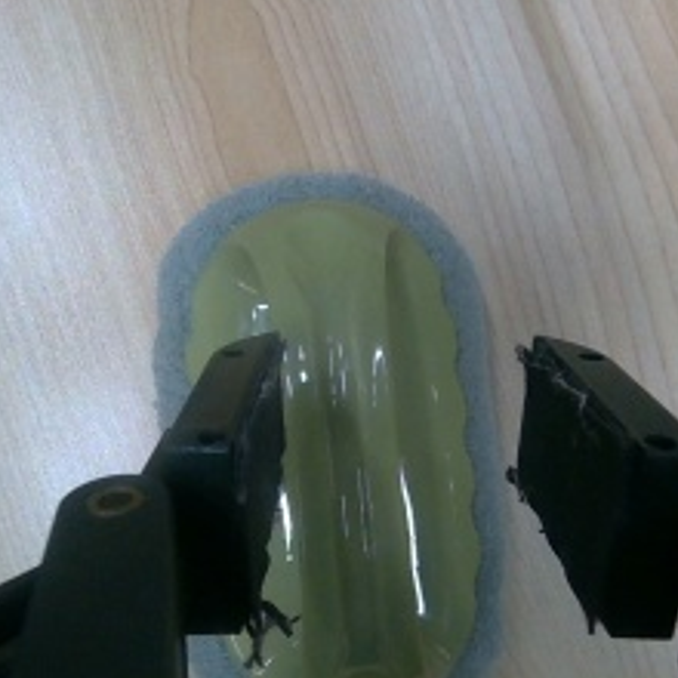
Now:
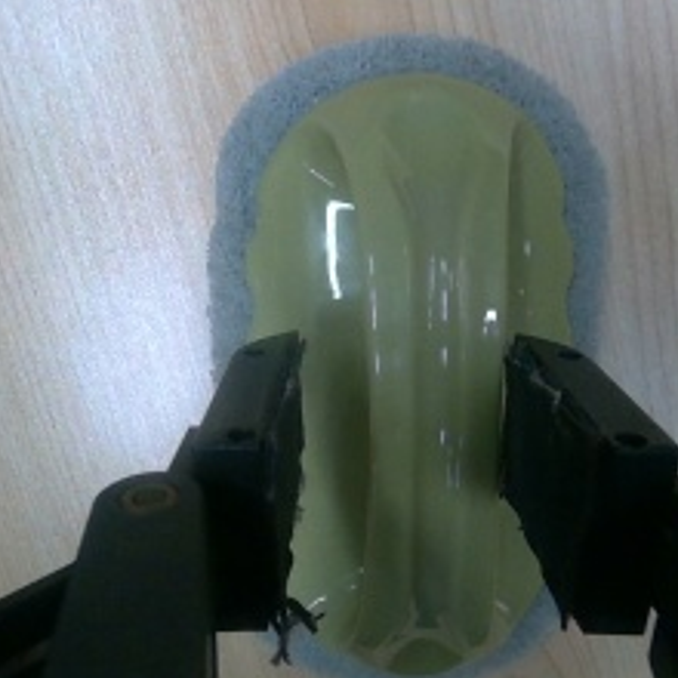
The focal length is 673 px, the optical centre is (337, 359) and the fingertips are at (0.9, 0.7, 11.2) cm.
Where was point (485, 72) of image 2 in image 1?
[366, 196]
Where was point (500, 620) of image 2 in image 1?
[437, 660]
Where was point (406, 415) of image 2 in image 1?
[322, 468]
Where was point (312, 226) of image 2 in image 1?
[240, 325]
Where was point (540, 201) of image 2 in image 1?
[422, 291]
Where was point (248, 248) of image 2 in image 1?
[186, 349]
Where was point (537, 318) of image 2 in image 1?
[431, 386]
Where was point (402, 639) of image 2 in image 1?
[339, 676]
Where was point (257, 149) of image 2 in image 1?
[189, 268]
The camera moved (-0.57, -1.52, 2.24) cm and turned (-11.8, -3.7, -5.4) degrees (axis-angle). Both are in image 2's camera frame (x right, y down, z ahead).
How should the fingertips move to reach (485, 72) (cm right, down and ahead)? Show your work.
Same point in image 1: (366, 196)
Lens distortion: small
Corrected for the turn = (366, 196) rotated by (11.8, 3.7, 5.4) degrees = (437, 44)
Parallax in x = 437 − 485 = -48 px
Pixels from centre = 437 − 337 = 100 px
Depth = (focal length × move right − pixels from centre × move ahead) ÷ parallax = (673 × (-0.57) − 100 × 2.24) ÷ (-48) = (-383.61 − 224) ÷ (-48) = -607.61 ÷ (-48) = 12.7 cm
Right of the camera = (x − centre x) × depth ÷ focal length = (485 − 337) × 12.7 ÷ 673 = 2.8 cm
Down from the camera = (y − centre y) × depth ÷ focal length = (72 − 359) × 12.7 ÷ 673 = -5.4 cm
Offset = (right, down, depth) − fingertips = (2.8, -5.4, 12.7) − (0.9, 0.7, 11.2) = (1.9, -6.1, 1.5) cm
Between the fingers? no
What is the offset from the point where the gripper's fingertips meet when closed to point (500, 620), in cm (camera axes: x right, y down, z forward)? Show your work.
Same point in image 1: (437, 660)
Lens distortion: small
Corrected for the turn = (437, 660) rotated by (11.8, 3.7, 5.4) degrees = (453, 517)
Parallax in y = 517 − 620 = -103 px
Pixels from centre = 517 − 359 = 158 px
Depth = (focal length × move down − pixels from centre × move ahead) ÷ parallax = (673 × (-1.52) − 158 × 2.24) ÷ (-103) = (-1022.96 − 353.92) ÷ (-103) = -1376.88 ÷ (-103) = 13.4 cm
Right of the camera = (x − centre x) × depth ÷ focal length = (500 − 337) × 13.4 ÷ 673 = 3.2 cm
Down from the camera = (y − centre y) × depth ÷ focal length = (620 − 359) × 13.4 ÷ 673 = 5.2 cm
Offset = (right, down, depth) − fingertips = (3.2, 5.2, 13.4) − (0.9, 0.7, 11.2) = (2.3, 4.5, 2.2) cm
Between the fingers? no
